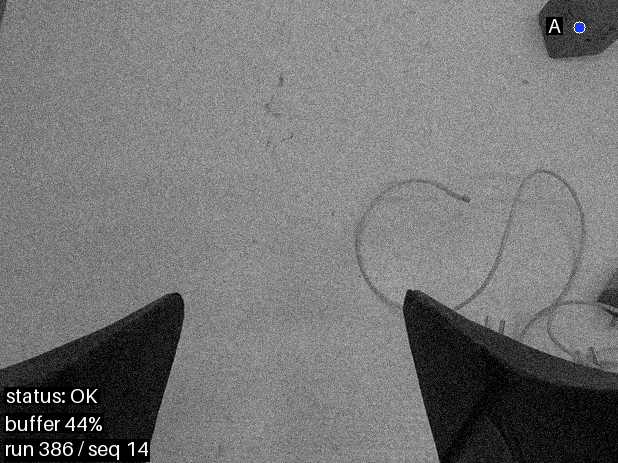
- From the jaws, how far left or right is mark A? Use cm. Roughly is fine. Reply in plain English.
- To line the gripper up with mark A, it needs to move 26 cm to the right.
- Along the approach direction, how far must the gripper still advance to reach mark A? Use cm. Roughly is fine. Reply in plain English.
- Only counting the approach direction, mark A is forward of the fingertip plane by 30 cm.
